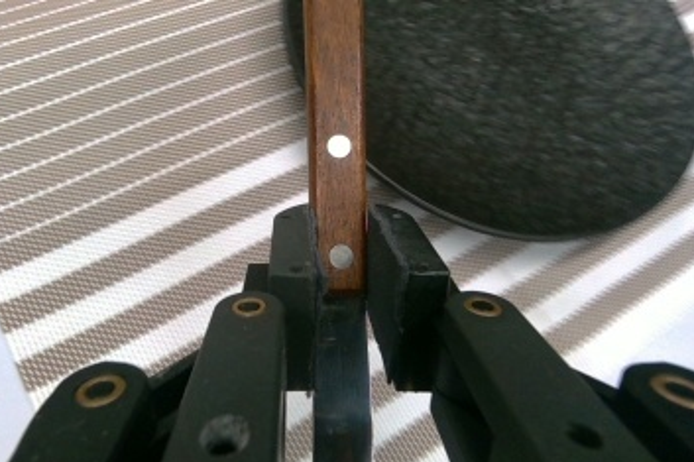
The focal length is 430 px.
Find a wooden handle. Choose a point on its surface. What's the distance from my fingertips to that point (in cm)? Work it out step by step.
Where the fingertips would meet: at (335, 243), depth: about 11.2 cm
Wooden handle: at (329, 105), depth: about 9.9 cm
Forward = object depth - fingertip depth = 9.9 - 11.2 = -1.3 cm
Right of the fingertips: about -0.2 cm
Down from the fingertips: about -3.2 cm
Total distance = sqrt(forward^2 + right^2 + down^2) = sqrt((-1.3)^2 + (-0.2)^2 + (-3.2)^2) = 3.5 cm
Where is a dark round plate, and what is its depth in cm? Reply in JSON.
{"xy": [535, 95], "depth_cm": 20.8}
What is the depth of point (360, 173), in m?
0.100
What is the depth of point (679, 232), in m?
0.207
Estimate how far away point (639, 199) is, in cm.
18.5
